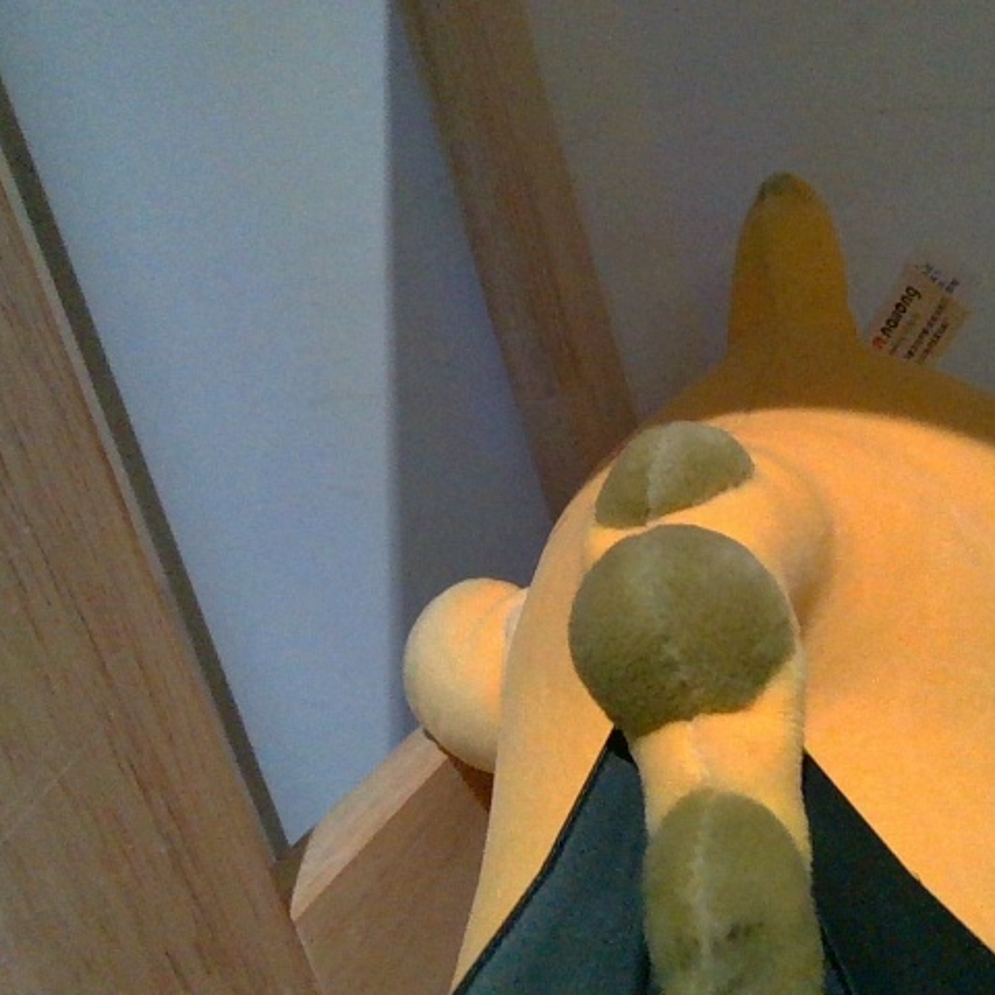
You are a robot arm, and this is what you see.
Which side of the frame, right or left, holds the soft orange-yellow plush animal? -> right
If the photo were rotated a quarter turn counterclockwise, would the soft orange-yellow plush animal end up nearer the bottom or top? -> top
